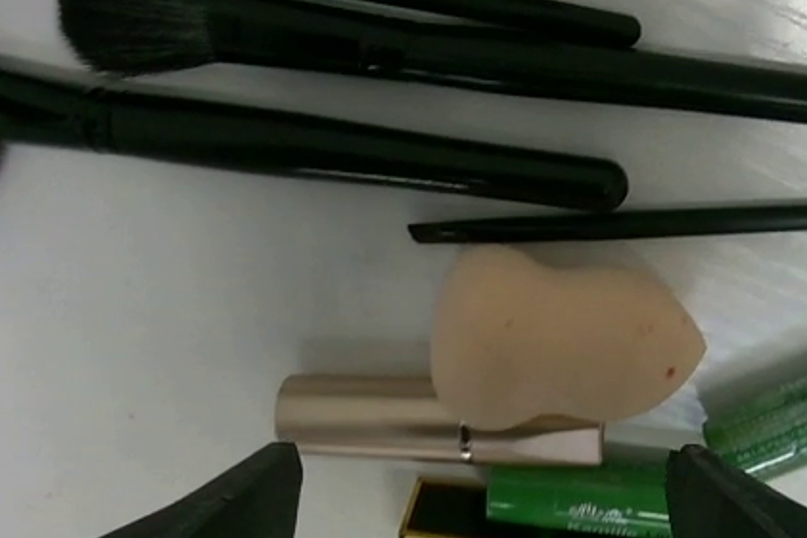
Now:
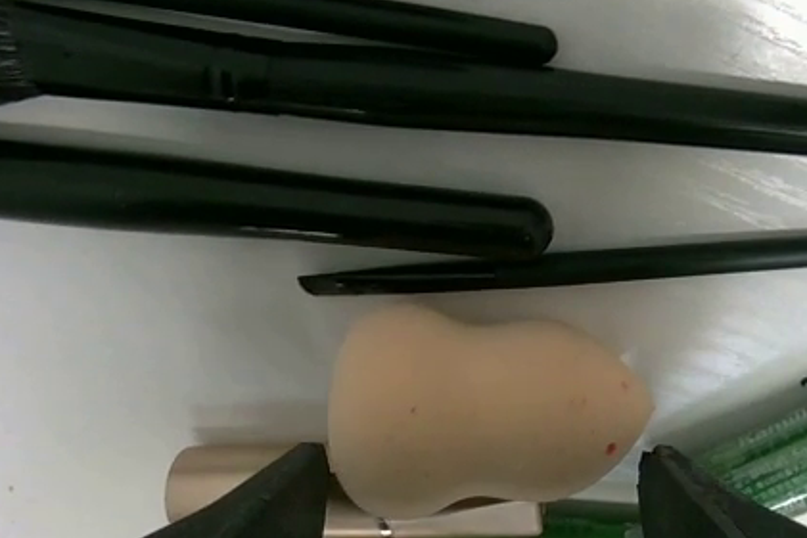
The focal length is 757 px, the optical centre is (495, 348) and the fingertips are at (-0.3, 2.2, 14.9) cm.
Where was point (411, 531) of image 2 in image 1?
[487, 455]
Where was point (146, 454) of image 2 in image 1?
[257, 380]
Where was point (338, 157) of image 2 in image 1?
[451, 122]
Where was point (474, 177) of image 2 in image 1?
[563, 141]
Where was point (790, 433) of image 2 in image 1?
out of view
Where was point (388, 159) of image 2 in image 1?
[492, 124]
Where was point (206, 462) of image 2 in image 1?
[308, 388]
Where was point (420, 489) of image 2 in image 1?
[504, 407]
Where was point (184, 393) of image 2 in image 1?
[298, 324]
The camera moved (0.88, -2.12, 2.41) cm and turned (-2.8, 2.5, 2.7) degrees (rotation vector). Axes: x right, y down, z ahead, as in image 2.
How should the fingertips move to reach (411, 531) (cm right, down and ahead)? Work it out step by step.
Match in image 1: (487, 455)
Lens distortion: small
Corrected for the turn = (487, 455) rotated by (2.8, -2.5, -2.7) degrees = (458, 419)
Disparity in y = 419 - 531 = -112 px
Pixels from centre = 419 - 348 = 71 px
Depth = (focal length · move down - pixels from centre · move ahead) / disparity = (757 · (-2.12) - 71 · 2.41) / (-112) = (-1604.84 - 171.11) / (-112) = -1775.95 / (-112) = 15.9 cm
Right of the camera = (x - centre x) · depth / focal length = (411 - 495) · 15.9 / 757 = -1.8 cm
Down from the camera = (y - centre y) · depth / focal length = (531 - 348) · 15.9 / 757 = 3.8 cm
Offset = (right, down, depth) - fingertips = (-1.8, 3.8, 15.9) - (-0.3, 2.2, 14.9) = (-1.5, 1.6, 1.0) cm
Is that point where the fingertips would close? maybe
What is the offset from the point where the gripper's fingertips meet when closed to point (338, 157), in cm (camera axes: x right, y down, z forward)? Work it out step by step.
Match in image 1: (451, 122)
Lens distortion: small
Corrected for the turn = (451, 122) rotated by (2.8, -2.5, -2.7) degrees = (405, 83)
Disparity in y = 83 - 157 = -74 px
Pixels from centre = 83 - 348 = -265 px
Depth = (focal length · move down - pixels from centre · move ahead) / disparity = (757 · (-2.12) - (-265) · 2.41) / (-74) = (-1604.84 - (-638.65)) / (-74) = -966.19 / (-74) = 13.1 cm
Right of the camera = (x - centre x) · depth / focal length = (338 - 495) · 13.1 / 757 = -2.7 cm
Down from the camera = (y - centre y) · depth / focal length = (157 - 348) · 13.1 / 757 = -3.3 cm
Offset = (right, down, depth) - fingertips = (-2.7, -3.3, 13.1) - (-0.3, 2.2, 14.9) = (-2.4, -5.5, -1.8) cm
Is that point where the fingertips would close? no
